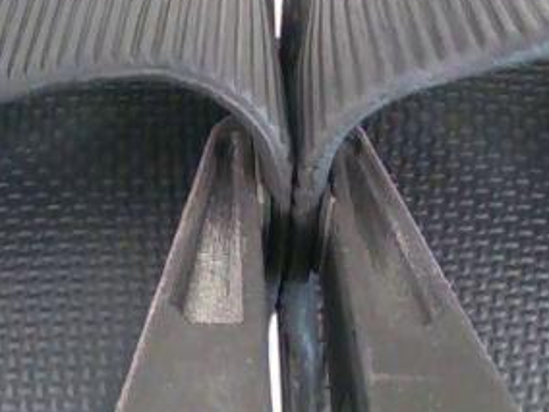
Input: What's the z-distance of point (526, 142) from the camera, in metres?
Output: 0.154 m
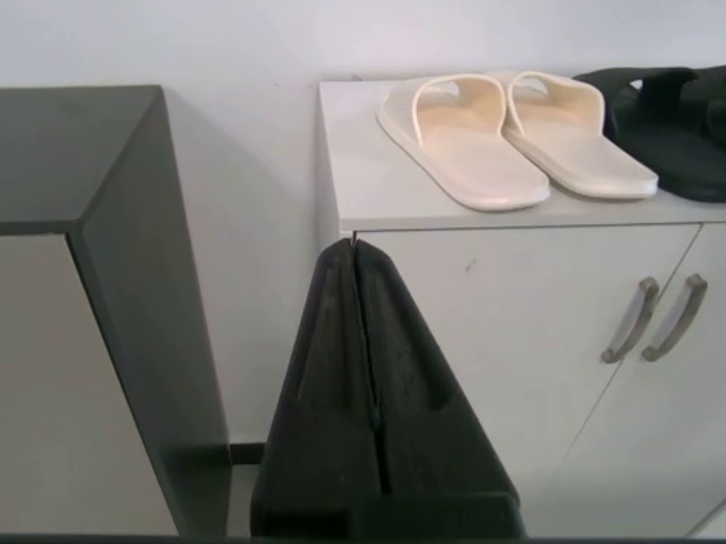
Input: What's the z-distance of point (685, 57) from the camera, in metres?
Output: 0.555 m
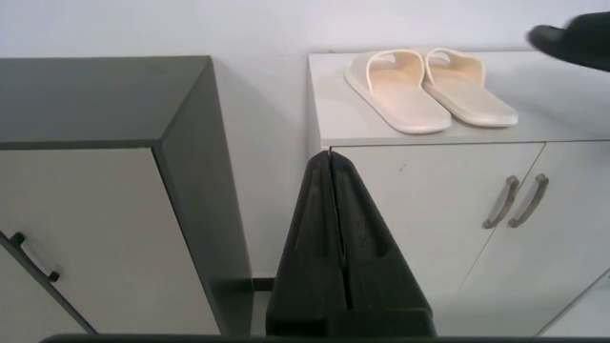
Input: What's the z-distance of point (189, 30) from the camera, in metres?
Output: 0.473 m
